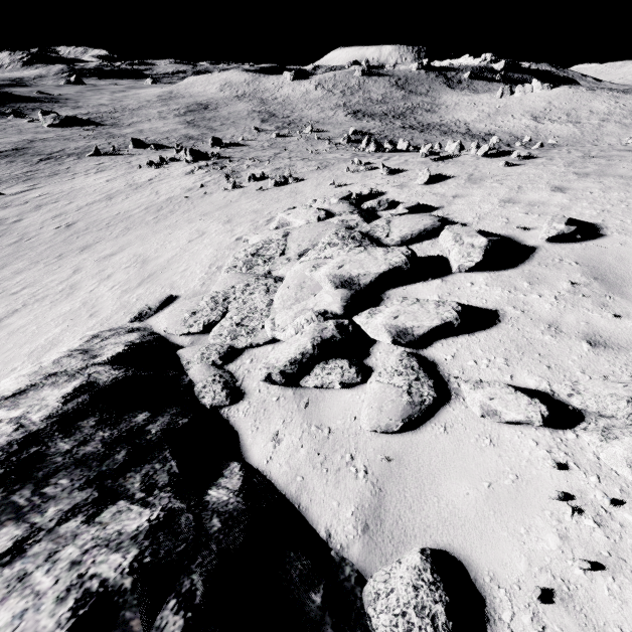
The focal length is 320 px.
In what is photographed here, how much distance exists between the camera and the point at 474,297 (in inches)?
176

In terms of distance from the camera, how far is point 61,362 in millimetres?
4635

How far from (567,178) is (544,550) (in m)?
8.21

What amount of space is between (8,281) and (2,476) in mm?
11831

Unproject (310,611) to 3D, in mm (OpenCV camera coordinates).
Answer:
(-35, 1917, 2089)

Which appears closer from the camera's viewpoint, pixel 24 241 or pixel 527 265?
pixel 527 265

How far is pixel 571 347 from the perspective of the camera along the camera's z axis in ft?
11.1

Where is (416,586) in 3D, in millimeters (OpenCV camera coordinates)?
(659, 1777, 2118)

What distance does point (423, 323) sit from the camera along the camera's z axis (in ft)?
12.9

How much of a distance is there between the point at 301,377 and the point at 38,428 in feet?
9.30

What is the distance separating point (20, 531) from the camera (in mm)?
2375

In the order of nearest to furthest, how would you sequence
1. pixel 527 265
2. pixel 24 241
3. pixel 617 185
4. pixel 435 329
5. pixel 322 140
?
pixel 435 329 < pixel 527 265 < pixel 617 185 < pixel 24 241 < pixel 322 140

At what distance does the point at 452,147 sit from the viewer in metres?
29.9

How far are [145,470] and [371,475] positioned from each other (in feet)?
7.02

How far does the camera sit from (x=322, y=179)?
13.7 metres

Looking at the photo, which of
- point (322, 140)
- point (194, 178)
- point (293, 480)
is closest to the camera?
point (293, 480)

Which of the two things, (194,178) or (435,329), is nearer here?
(435,329)

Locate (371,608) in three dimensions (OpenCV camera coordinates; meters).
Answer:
(0.37, 1.94, 2.14)

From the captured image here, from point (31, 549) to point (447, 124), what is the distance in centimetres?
7483

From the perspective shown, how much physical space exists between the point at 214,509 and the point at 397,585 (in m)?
1.51

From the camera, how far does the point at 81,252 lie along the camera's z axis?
40.4ft

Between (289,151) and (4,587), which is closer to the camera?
(4,587)

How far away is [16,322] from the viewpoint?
853cm
